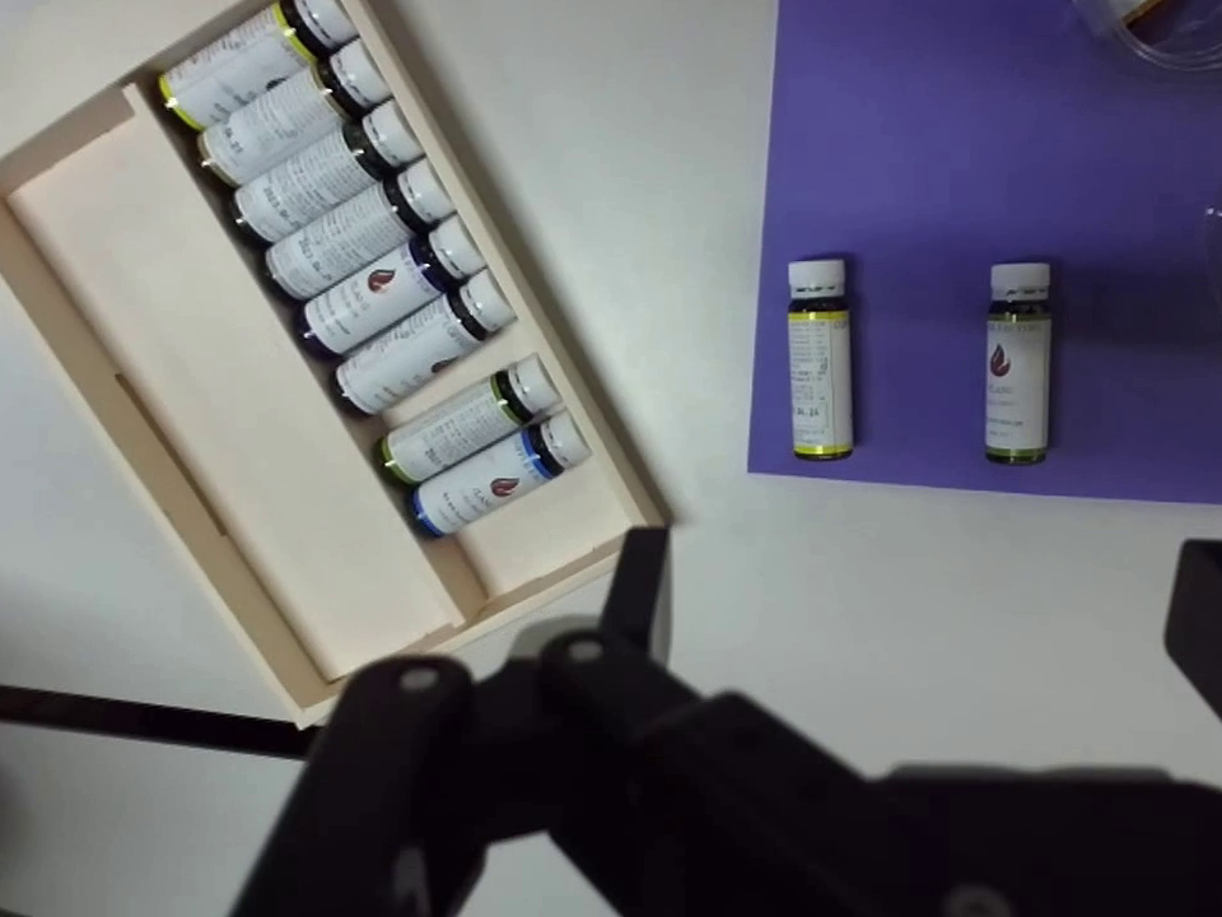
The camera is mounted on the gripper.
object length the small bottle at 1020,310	77 millimeters
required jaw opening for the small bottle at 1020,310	24 millimeters
